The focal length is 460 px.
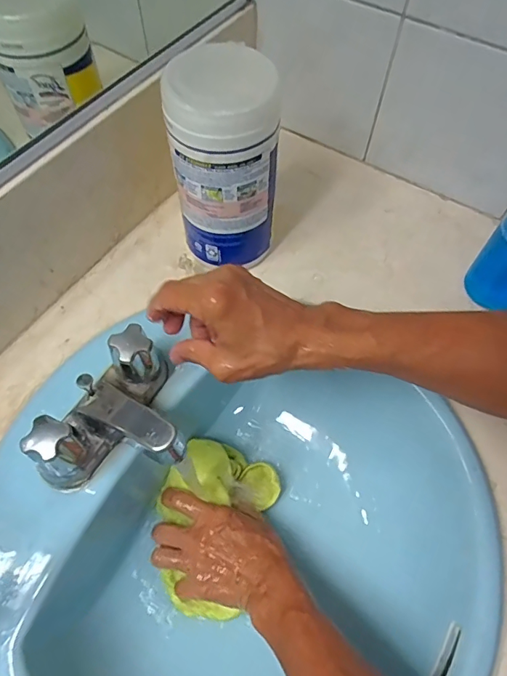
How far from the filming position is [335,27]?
1.745 feet

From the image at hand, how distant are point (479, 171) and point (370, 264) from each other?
0.602ft

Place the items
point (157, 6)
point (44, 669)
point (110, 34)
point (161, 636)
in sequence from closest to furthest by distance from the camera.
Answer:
point (44, 669), point (161, 636), point (157, 6), point (110, 34)

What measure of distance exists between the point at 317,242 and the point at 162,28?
0.401 meters

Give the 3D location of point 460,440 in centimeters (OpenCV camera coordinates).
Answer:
(20.0, 10.0, 44.2)

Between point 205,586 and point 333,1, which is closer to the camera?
point 205,586

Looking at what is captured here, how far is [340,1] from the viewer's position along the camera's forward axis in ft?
1.670

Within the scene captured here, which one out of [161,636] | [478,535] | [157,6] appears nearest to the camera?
[478,535]

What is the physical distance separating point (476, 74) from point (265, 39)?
26.6 cm

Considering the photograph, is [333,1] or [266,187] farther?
[333,1]

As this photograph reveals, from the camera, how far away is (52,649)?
377mm

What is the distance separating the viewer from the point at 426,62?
1.673 feet

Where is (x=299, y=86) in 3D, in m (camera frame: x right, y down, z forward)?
(0.062, -0.338, 0.613)

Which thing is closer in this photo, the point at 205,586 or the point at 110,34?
the point at 205,586

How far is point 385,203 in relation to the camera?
614 millimetres

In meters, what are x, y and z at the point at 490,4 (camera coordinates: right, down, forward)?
(0.337, -0.473, 0.647)

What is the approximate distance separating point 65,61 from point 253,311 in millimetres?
373

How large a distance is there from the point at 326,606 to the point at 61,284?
0.443m

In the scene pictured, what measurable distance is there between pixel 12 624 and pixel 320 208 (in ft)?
1.791

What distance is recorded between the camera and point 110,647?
0.416 metres

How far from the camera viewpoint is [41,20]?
1.500 ft

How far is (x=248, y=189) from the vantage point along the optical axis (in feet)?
1.450

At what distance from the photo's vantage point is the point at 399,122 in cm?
58.1
